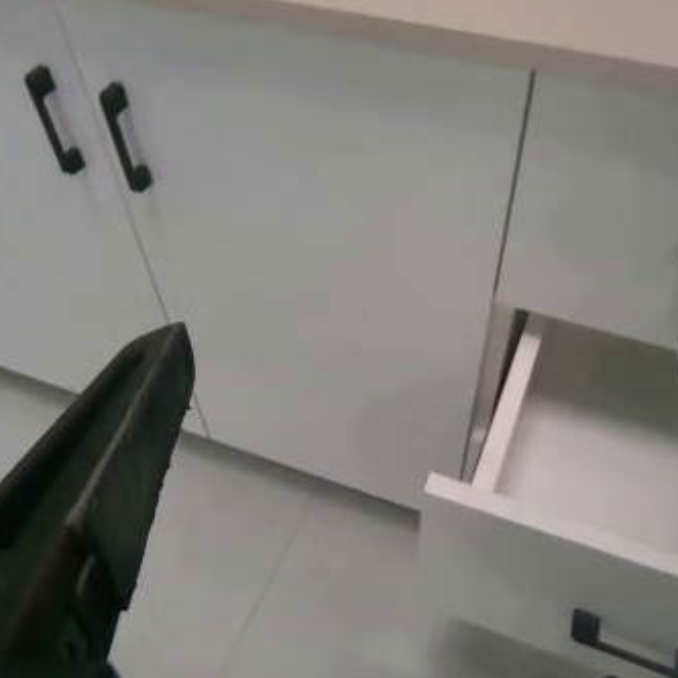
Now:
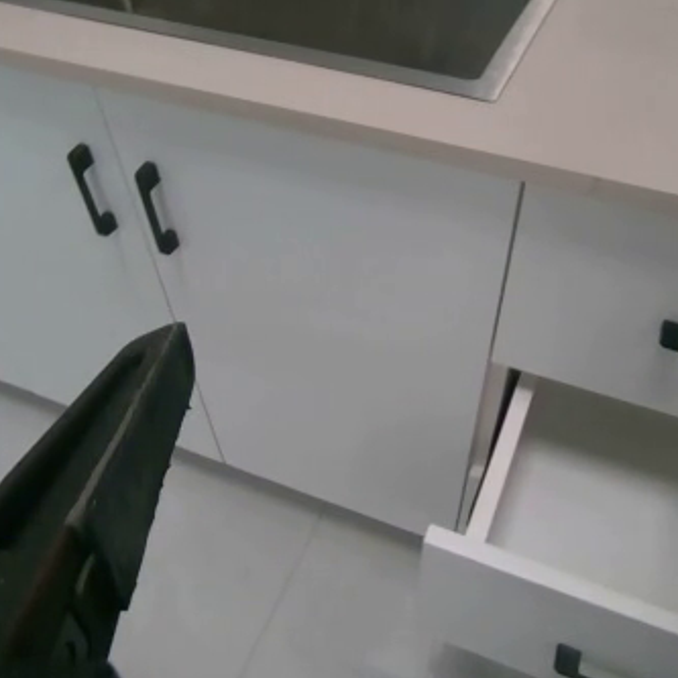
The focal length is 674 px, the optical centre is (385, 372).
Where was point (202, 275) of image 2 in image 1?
[179, 217]
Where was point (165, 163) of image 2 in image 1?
[134, 83]
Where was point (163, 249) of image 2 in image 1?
[135, 187]
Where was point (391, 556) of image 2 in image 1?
[388, 534]
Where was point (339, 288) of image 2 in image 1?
[326, 222]
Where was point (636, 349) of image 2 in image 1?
[659, 278]
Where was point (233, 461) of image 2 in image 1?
[218, 435]
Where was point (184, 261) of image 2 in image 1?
[158, 202]
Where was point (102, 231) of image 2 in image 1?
[68, 169]
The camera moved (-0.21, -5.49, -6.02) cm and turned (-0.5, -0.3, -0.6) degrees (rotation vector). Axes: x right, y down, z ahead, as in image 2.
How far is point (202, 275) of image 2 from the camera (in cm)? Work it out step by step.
In image 1: (179, 217)
Lens distortion: small
Without the rotation = (179, 217) rotated by (0.5, 0.3, 0.6) degrees = (184, 209)
Shift in y = 209 - 275 = -66 px
Pixels from centre = 209 - 372 = -163 px
Depth = (focal length * move down - pixels from centre * move ahead) / shift = (674 * (-5.49) - (-163) * (-6.02)) / (-66) = (-3700.26 - 981.26) / (-66) = -4681.52 / (-66) = 70.9 cm
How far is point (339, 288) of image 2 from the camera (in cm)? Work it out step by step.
In image 1: (326, 222)
Lens distortion: small
Without the rotation = (326, 222) rotated by (0.5, 0.3, 0.6) degrees = (331, 215)
Shift in y = 215 - 288 = -73 px
Pixels from centre = 215 - 372 = -157 px
Depth = (focal length * move down - pixels from centre * move ahead) / shift = (674 * (-5.49) - (-157) * (-6.02)) / (-73) = (-3700.26 - 945.14) / (-73) = -4645.4 / (-73) = 63.6 cm
